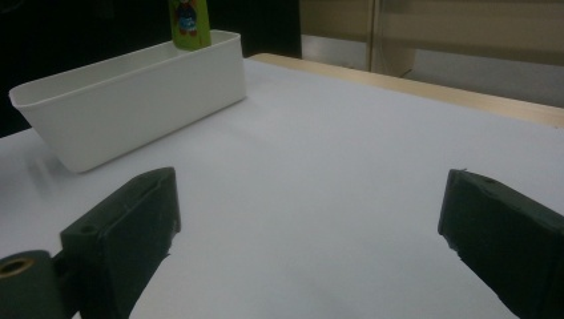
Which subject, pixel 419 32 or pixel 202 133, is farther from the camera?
pixel 419 32

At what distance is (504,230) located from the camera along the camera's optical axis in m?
0.070

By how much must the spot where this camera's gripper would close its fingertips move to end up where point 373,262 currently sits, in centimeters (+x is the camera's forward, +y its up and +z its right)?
(9.6, -6.6, 5.8)

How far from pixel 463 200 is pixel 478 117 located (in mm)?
319

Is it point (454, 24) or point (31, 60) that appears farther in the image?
point (454, 24)

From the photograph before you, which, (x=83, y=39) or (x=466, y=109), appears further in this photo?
(x=83, y=39)

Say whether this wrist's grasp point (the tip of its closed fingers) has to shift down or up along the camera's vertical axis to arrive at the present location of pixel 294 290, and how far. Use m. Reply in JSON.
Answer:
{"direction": "down", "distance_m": 0.081}

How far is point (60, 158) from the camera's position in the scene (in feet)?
1.070

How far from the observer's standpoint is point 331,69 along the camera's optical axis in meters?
0.566

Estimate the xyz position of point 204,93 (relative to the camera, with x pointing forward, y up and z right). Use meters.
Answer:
(0.400, 0.093, -0.106)

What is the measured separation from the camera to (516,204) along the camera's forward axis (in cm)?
6.9

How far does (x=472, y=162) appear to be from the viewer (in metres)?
0.278

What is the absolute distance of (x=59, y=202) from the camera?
0.302 m

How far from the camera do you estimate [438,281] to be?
19.1 centimetres

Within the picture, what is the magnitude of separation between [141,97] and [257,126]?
0.477 feet

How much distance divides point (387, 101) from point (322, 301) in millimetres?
299

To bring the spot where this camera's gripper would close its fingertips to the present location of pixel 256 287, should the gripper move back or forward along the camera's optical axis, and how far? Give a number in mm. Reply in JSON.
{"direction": "forward", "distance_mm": 91}

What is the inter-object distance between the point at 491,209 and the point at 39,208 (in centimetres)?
38.3

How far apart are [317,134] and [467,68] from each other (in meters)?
2.252

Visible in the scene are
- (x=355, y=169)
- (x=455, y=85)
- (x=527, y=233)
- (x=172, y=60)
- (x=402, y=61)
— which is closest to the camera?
(x=527, y=233)

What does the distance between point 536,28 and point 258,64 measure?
4.339ft

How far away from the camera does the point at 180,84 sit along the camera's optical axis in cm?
37.0

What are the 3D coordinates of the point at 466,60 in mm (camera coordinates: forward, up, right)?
(2181, 763, 1413)

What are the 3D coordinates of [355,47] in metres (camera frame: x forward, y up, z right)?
(2.173, 0.857, 0.567)

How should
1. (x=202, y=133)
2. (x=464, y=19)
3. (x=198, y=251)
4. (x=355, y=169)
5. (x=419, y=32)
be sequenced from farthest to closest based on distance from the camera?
(x=419, y=32), (x=464, y=19), (x=202, y=133), (x=355, y=169), (x=198, y=251)

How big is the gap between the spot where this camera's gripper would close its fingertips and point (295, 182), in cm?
17.6

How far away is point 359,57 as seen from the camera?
86.77 inches
